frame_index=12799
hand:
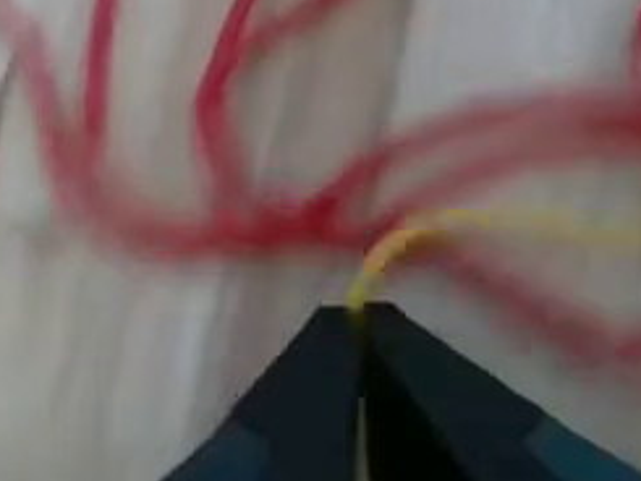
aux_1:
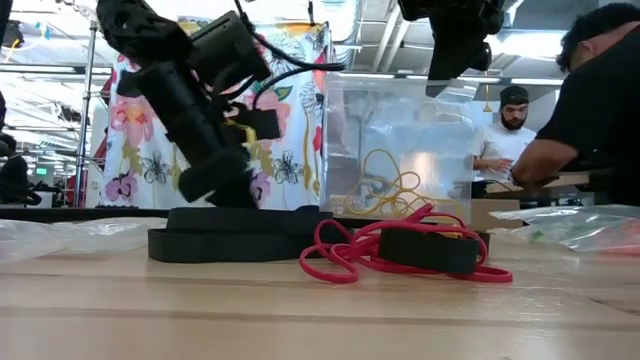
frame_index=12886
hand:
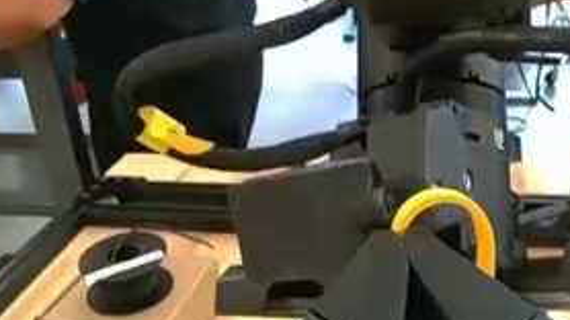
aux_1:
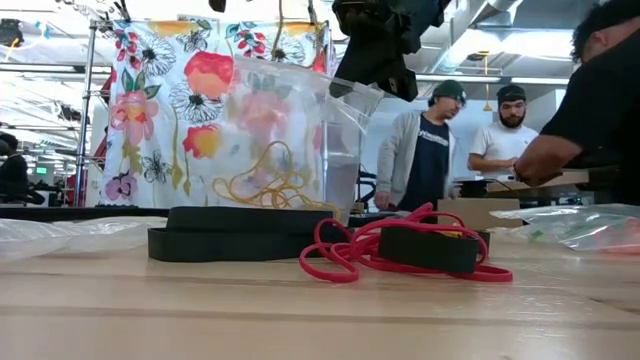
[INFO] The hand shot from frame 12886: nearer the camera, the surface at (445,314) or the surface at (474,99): The surface at (445,314)
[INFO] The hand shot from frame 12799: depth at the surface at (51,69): 4.6 in
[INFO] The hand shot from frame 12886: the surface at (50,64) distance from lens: 51.8 in
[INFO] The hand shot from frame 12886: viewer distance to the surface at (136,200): 30.5 in
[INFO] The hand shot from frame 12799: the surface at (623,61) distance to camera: 4.2 in
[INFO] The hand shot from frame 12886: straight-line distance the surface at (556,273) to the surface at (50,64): 49.7 in
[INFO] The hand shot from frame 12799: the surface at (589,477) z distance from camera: 2.6 in
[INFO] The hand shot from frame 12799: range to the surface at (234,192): 4.3 in
